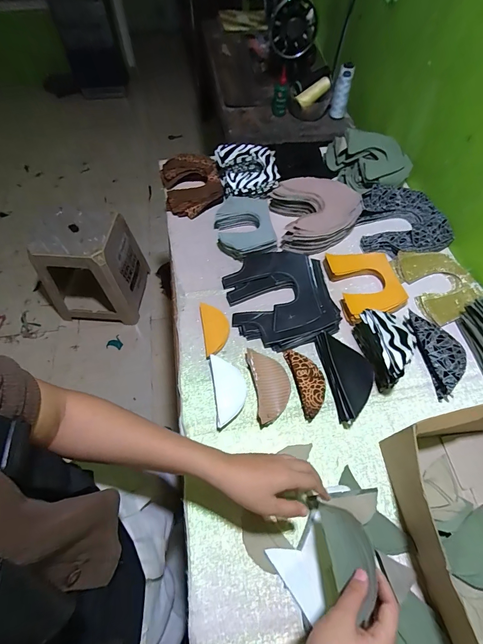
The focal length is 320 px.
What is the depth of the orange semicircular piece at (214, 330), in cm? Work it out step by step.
Opposite edges: (200, 302), (209, 357)
Physical size ~ 10.2 cm
Size in pixels = sqrt((209 - 200)**2 + (357 - 302)**2) = 56 px
Depth = focal length * physical size / size in pixels = 320 * 10.2 / 56 = 58.3 cm
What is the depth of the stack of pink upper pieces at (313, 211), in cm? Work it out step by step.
Opposite edges: (269, 206), (363, 206)
Physical size ~ 21.0 cm
Size in pixels = 363 - 269 = 94 px
Depth = focal length * physical size / size in pixels = 320 * 21.0 / 94 = 71.5 cm
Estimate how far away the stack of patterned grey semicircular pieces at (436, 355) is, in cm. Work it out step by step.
Opposite edges: (410, 310), (446, 400)
Physical size ~ 17.0 cm
Size in pixels = sqrt((446 - 410)**2 + (400 - 310)**2) = 97 px
Depth = focal length * physical size / size in pixels = 320 * 17.0 / 97 = 56.1 cm
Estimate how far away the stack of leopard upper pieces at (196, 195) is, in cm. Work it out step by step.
Opposite edges: (192, 154), (192, 219)
Physical size ~ 15.8 cm
Size in pixels = 219 - 154 = 65 px
Depth = focal length * physical size / size in pixels = 320 * 15.8 / 65 = 77.8 cm
